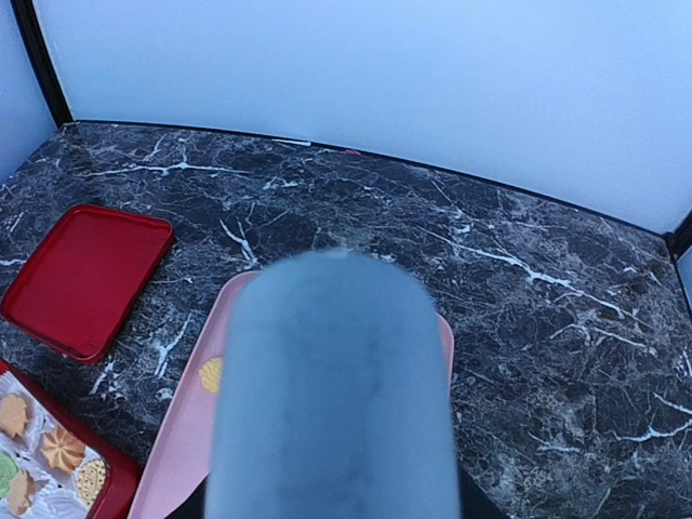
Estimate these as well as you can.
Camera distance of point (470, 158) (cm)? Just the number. 48.8
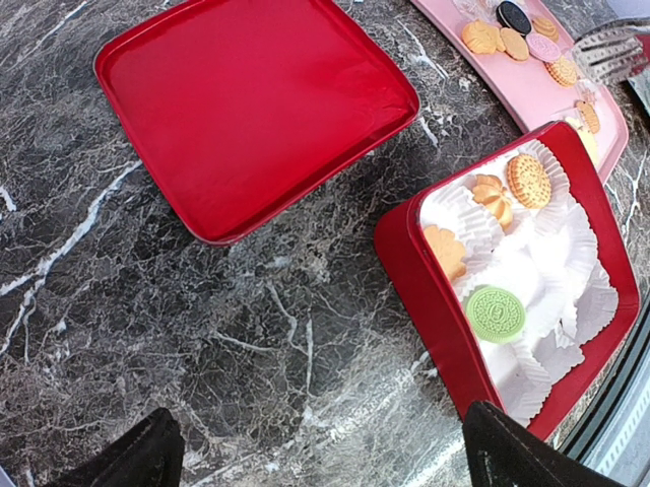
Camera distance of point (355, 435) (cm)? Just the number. 20.4
